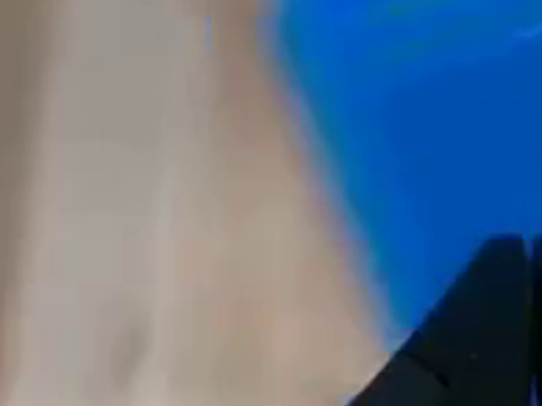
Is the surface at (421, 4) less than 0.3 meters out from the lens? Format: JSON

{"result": true}

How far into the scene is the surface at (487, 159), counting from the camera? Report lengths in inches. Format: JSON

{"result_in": 8.2}

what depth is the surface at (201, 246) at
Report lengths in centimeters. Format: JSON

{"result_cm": 34.7}

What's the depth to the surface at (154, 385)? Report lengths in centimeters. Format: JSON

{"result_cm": 34.4}

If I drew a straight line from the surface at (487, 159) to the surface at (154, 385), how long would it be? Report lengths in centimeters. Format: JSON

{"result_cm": 17.9}

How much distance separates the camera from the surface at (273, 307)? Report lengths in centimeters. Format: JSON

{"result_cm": 34.5}

